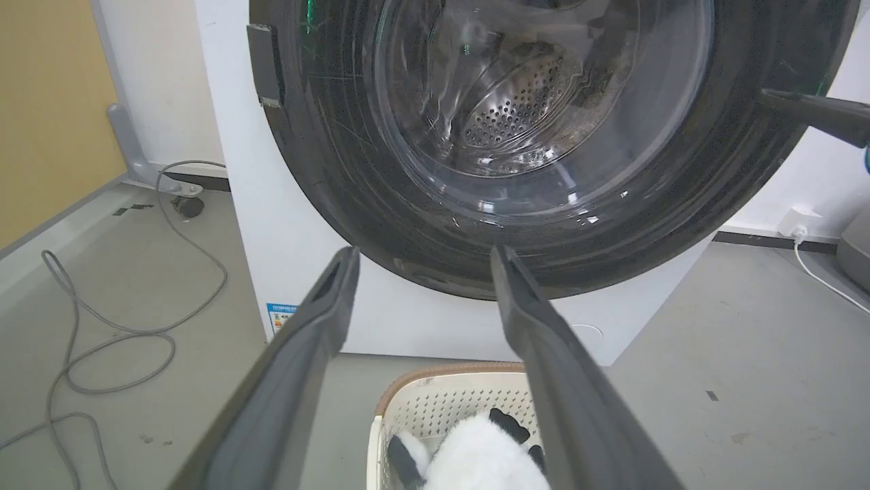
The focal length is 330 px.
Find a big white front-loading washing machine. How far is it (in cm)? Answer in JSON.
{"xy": [445, 126], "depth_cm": 38.9}
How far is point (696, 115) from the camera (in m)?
0.329
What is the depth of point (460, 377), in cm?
43.5
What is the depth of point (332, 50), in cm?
28.3
